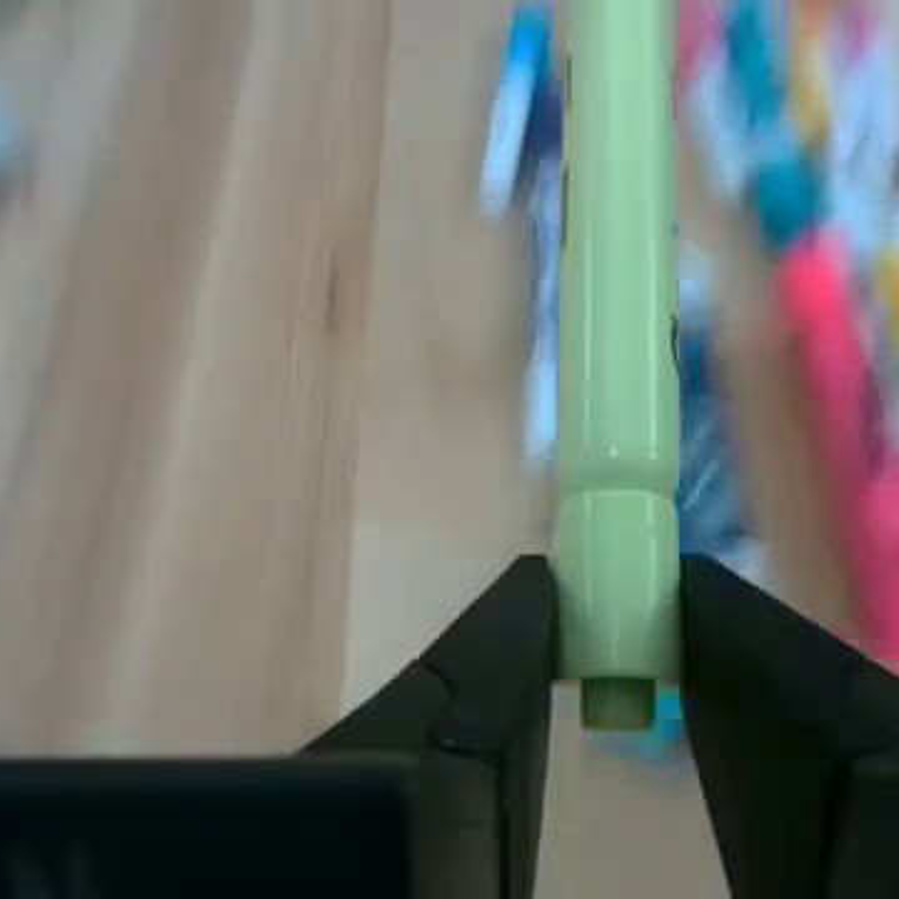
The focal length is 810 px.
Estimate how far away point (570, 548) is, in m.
0.10
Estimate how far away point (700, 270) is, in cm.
23.6
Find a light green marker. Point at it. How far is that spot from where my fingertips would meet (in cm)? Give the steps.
Where the fingertips would meet: at (619, 598), depth ≈ 11.0 cm
Light green marker: at (615, 553), depth ≈ 9.7 cm
Ahead = object depth − fingertip depth = 9.7 − 11.0 = -1.3 cm
Right of the fingertips ≈ -0.2 cm
Down from the fingertips ≈ -0.7 cm
Total distance = √(ahead² + right² + down²) = √((-1.3)² + (-0.2)² + (-0.7)²) = 1.5 cm
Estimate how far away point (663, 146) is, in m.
0.12
